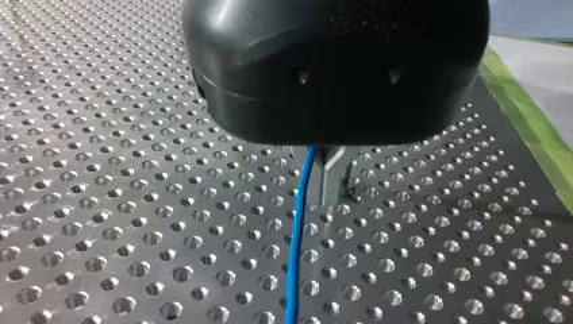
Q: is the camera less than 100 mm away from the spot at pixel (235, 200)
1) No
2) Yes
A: 1
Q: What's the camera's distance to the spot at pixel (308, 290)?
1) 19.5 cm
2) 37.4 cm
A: 1
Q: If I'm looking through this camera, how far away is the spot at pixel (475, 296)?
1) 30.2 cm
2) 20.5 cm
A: 2
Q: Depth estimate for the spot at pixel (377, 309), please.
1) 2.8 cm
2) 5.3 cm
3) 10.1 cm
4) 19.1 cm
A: 4
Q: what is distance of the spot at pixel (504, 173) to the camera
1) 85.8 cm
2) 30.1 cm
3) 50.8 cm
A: 2
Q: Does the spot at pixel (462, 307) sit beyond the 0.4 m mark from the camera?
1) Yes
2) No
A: 2
